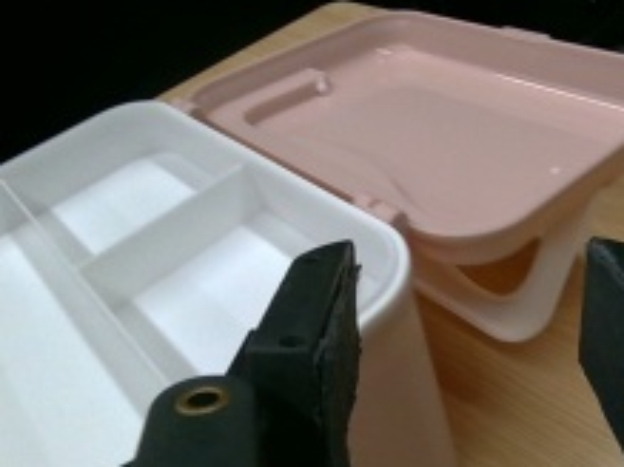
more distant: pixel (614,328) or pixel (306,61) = Pixel (306,61)
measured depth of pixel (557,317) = 30.4 centimetres
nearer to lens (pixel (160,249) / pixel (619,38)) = Pixel (160,249)
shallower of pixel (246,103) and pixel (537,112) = Pixel (537,112)
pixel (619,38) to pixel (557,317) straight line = 168.6 centimetres
